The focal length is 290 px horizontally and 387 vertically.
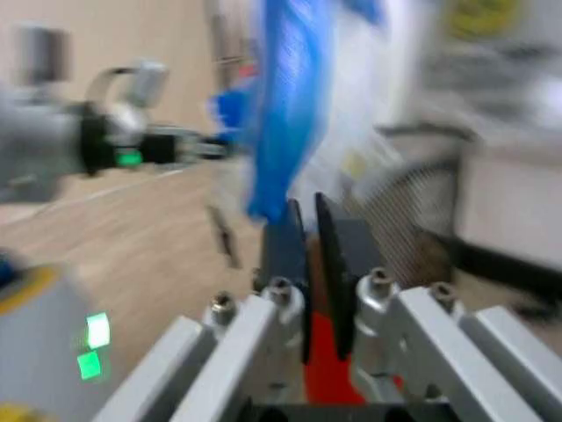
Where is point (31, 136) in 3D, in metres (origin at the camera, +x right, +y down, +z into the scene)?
(-0.259, -0.061, 0.300)

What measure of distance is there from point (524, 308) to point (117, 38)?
7.916 feet

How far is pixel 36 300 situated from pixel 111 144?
15.5cm

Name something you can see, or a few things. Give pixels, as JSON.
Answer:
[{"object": "blue handle", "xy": [276, 132]}]

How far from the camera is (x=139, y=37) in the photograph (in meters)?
2.063

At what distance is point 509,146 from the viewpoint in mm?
454

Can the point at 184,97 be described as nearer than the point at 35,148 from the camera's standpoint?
No

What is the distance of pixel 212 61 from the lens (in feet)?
7.601

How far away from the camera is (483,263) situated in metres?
0.538

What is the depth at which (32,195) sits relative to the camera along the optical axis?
1.072ft

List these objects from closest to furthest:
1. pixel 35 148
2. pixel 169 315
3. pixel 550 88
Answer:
pixel 35 148
pixel 550 88
pixel 169 315

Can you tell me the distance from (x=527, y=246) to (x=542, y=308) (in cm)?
7.7

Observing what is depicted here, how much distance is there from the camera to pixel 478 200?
1.726 feet

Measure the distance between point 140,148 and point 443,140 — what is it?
1.183 ft

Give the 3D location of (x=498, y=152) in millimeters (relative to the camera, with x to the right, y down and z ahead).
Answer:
(375, -77, 473)

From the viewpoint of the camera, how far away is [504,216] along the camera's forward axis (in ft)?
1.622

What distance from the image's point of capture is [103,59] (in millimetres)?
1987

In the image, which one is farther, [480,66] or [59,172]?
[480,66]
